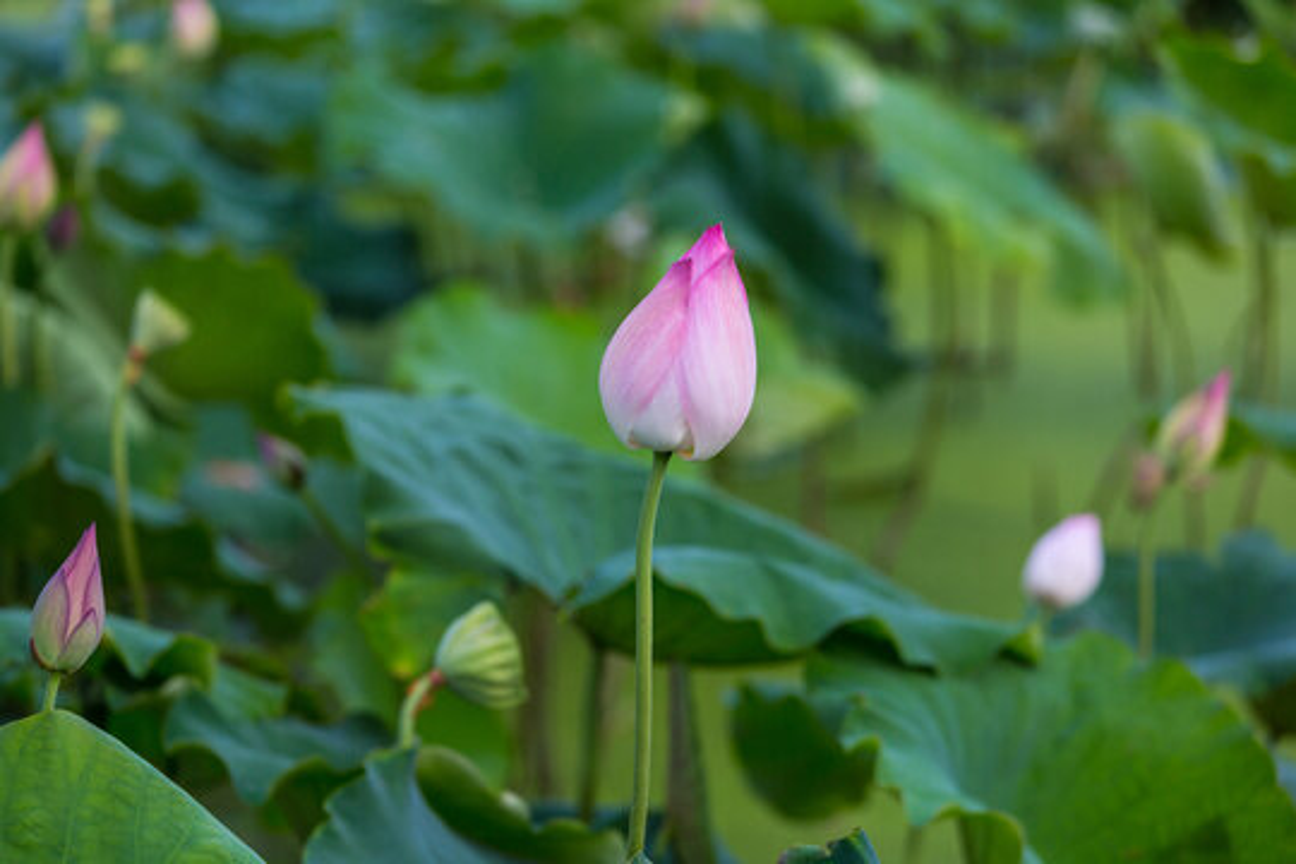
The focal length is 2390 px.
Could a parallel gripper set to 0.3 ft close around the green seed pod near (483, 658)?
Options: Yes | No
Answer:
Yes
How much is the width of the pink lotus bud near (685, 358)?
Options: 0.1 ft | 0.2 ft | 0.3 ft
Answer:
0.2 ft
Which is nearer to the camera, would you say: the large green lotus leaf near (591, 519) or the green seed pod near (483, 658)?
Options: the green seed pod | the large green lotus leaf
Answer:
the green seed pod
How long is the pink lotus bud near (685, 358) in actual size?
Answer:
0.3 ft.
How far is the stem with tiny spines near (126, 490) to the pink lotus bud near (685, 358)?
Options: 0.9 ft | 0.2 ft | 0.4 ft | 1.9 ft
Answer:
1.9 ft
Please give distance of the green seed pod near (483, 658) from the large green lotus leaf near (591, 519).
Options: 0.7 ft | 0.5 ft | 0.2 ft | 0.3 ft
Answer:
0.7 ft
